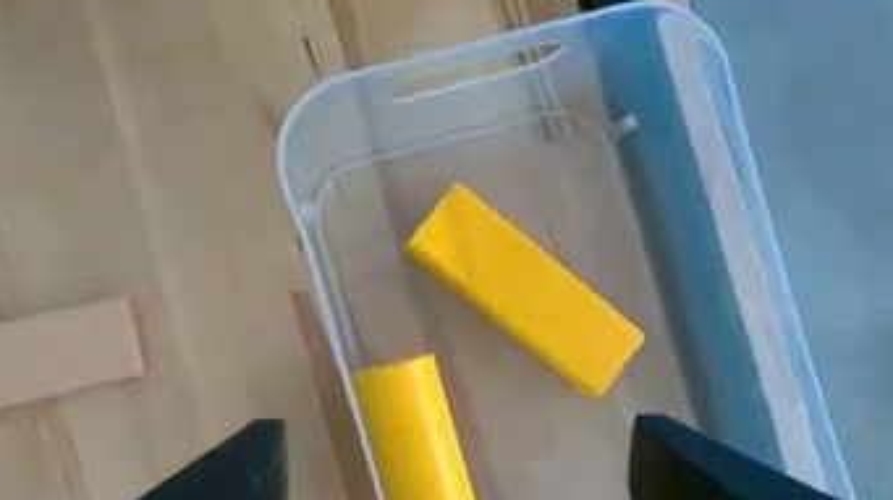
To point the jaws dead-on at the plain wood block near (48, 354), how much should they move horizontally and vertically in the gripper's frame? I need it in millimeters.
The alignment correction needed for the plain wood block near (48, 354) in gripper coordinates is 129 mm to the left and 65 mm down.

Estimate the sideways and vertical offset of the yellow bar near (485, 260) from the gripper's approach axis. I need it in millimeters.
The alignment correction needed for the yellow bar near (485, 260) in the gripper frame is 25 mm to the right and 37 mm down.

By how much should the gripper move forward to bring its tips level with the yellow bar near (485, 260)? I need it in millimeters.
Something like 197 mm.

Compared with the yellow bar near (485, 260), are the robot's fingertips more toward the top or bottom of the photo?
The robot's fingertips are closer to the bottom edge than the yellow bar near (485, 260).

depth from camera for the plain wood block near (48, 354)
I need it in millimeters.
The plain wood block near (48, 354) sits about 296 mm away.

